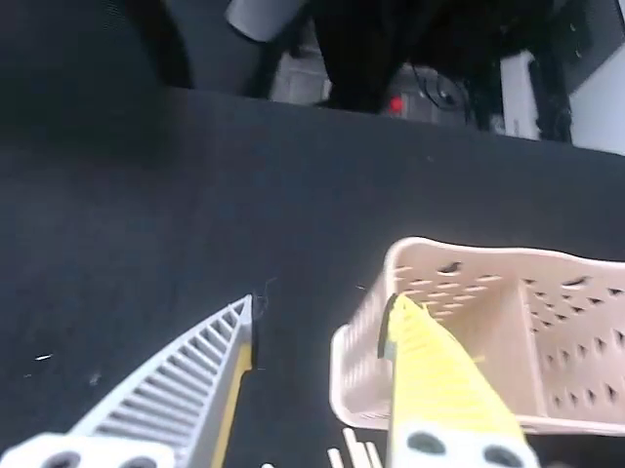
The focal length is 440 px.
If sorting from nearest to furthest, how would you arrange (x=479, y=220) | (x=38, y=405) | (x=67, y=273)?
(x=38, y=405) → (x=67, y=273) → (x=479, y=220)

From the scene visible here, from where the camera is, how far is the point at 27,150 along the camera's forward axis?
0.36 metres

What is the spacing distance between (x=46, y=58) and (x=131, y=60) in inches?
2.82

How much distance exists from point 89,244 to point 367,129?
248 mm

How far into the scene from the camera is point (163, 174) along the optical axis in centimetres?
36.2

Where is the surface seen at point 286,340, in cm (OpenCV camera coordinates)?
(-1.0, 8.2, 32.5)

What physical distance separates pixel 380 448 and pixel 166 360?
25.7 centimetres

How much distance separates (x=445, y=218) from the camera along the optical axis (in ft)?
1.22

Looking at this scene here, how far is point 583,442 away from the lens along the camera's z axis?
1.061 ft

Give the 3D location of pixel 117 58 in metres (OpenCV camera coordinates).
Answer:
(-0.162, -0.150, 0.396)

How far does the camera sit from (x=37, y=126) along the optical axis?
36.5cm

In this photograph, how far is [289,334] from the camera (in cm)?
32.6

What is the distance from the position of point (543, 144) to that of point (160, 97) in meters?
0.34

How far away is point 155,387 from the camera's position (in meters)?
0.09

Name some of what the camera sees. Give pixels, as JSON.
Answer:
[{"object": "basket", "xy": [488, 331]}]

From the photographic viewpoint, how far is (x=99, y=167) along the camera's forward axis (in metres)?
0.36

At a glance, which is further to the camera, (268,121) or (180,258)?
(268,121)

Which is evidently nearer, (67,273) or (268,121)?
(67,273)
